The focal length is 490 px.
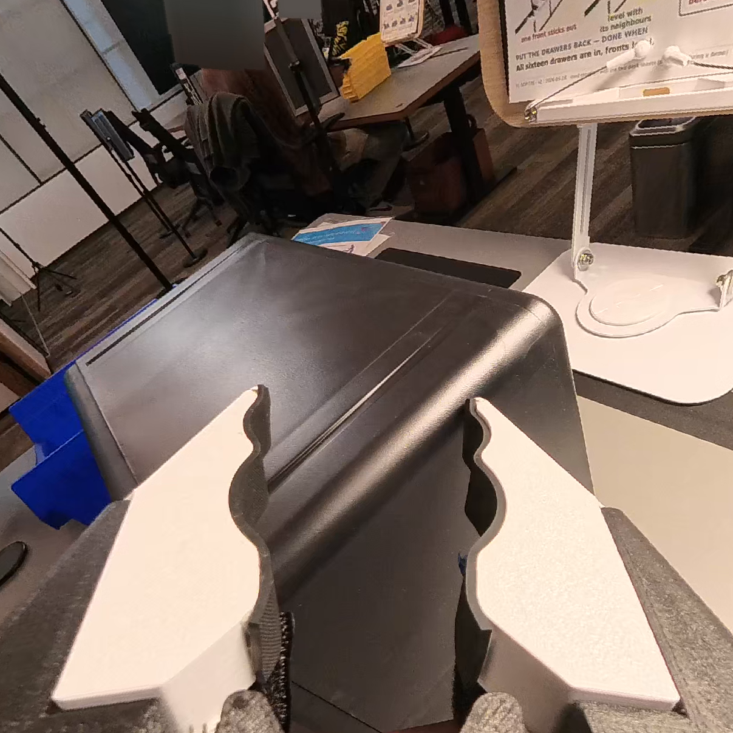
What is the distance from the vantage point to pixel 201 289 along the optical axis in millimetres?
318

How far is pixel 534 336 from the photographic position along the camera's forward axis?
0.554 ft

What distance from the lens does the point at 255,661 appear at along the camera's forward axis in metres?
0.067

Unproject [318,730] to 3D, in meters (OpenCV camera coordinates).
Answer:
(-0.018, 0.135, 0.162)

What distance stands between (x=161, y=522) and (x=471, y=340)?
11.7cm

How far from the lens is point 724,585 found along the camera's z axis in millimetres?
257

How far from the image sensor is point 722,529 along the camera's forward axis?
281mm

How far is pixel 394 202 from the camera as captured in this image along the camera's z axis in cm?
320.0

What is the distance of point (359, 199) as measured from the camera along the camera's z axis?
2784 millimetres

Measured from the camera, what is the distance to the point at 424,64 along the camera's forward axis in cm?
271.4

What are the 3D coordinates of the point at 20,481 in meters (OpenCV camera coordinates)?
(-0.356, 0.121, 0.495)

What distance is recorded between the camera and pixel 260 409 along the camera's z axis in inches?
4.91

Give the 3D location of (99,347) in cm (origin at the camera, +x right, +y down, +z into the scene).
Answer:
(-17.1, -0.9, 32.1)
